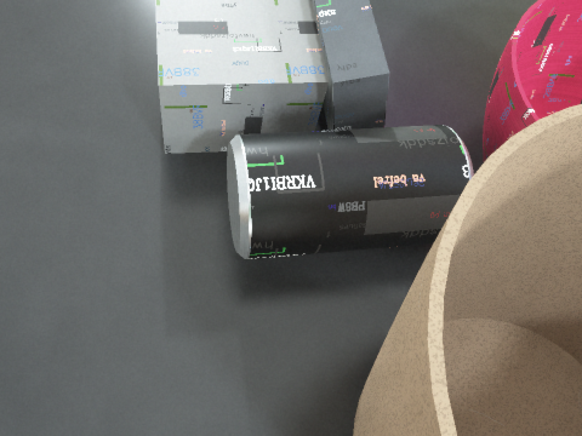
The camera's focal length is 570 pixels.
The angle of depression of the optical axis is 60°.
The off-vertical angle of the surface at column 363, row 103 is 0°.
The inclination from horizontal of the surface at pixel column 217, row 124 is 90°.
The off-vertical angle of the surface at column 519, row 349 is 90°.
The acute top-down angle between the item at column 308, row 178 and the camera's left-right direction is 9°.
